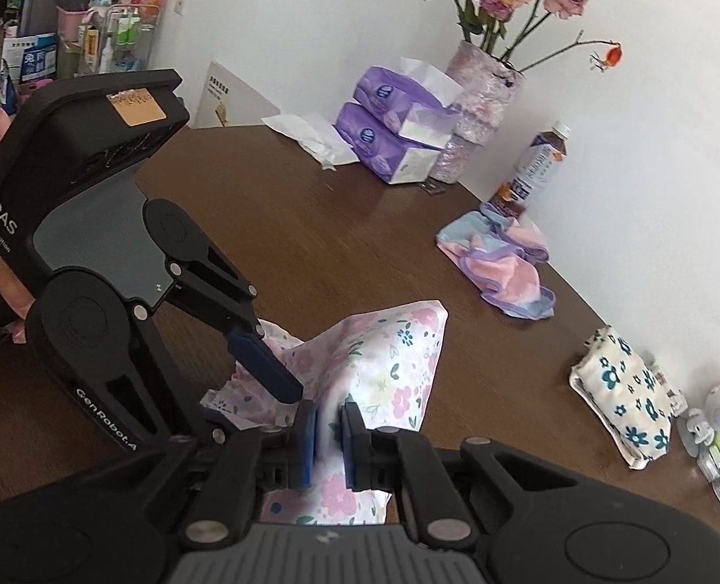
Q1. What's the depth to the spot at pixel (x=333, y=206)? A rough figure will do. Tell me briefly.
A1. Roughly 487 millimeters from the viewpoint.

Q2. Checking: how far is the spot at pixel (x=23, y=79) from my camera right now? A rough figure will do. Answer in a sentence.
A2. That's 1528 millimeters.

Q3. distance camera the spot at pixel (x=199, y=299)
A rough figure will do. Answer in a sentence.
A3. I'd say 178 millimeters.

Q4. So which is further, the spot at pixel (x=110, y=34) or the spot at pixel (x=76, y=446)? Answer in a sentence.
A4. It's the spot at pixel (x=110, y=34).

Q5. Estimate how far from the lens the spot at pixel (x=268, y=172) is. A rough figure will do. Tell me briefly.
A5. 481 millimeters from the camera.

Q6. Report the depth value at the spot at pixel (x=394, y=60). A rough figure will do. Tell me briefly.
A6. Somewhere near 774 millimeters.

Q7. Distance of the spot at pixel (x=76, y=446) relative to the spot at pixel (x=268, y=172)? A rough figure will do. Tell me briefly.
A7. 380 millimeters

